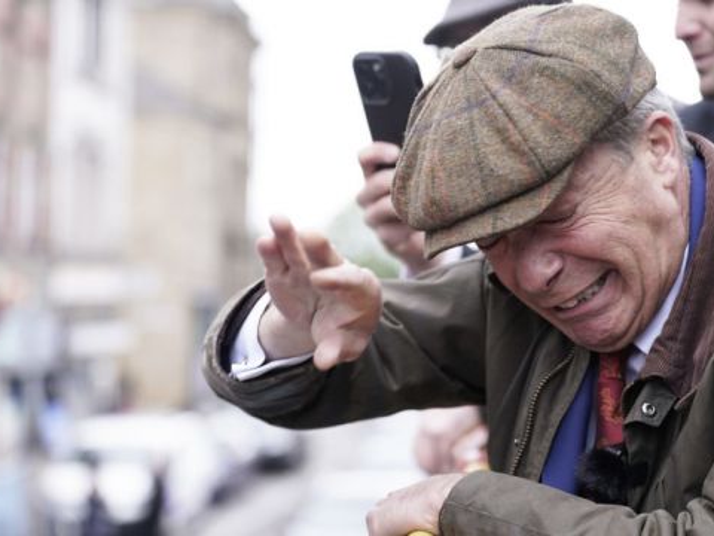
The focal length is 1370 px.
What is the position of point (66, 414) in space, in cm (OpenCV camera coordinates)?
(-537, 270, 2519)

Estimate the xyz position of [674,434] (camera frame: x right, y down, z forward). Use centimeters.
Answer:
(46, 24, 197)

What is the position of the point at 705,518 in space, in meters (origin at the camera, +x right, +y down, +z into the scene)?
(0.45, 0.32, 1.78)

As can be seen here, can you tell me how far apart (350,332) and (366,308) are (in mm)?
59

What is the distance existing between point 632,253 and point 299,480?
89.3 ft

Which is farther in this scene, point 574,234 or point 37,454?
point 37,454

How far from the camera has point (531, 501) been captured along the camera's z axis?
192 centimetres

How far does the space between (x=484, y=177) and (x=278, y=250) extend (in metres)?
0.40

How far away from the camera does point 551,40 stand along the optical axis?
1961mm

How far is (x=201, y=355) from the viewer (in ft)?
8.57

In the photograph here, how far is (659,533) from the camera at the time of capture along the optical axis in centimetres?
180

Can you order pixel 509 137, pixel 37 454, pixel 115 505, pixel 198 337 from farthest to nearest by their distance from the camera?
pixel 198 337 > pixel 37 454 > pixel 115 505 > pixel 509 137

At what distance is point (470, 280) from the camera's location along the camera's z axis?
2515 mm

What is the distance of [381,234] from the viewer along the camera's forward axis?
9.56 ft

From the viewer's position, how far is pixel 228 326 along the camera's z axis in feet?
8.24

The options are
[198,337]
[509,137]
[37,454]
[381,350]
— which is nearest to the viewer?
[509,137]

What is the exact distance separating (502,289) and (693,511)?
67 cm

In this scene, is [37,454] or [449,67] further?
[37,454]

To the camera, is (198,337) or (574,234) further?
(198,337)

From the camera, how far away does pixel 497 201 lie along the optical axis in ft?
6.32

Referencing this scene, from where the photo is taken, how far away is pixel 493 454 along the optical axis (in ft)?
7.66

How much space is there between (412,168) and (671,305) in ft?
1.44

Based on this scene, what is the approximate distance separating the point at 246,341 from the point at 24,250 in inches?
959
